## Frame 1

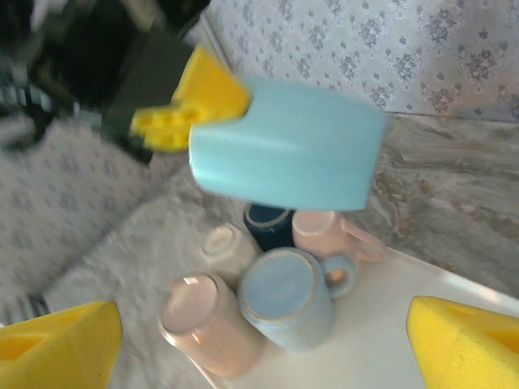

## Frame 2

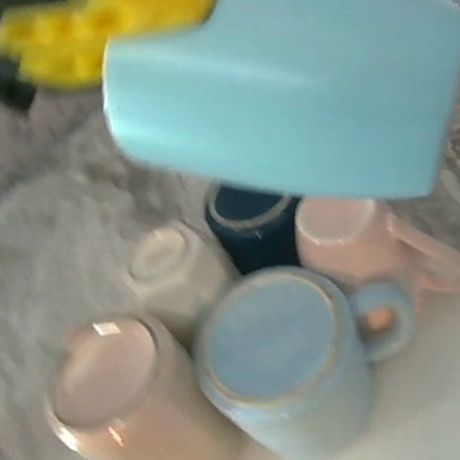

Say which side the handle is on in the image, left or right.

Right

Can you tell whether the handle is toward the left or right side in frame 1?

Right

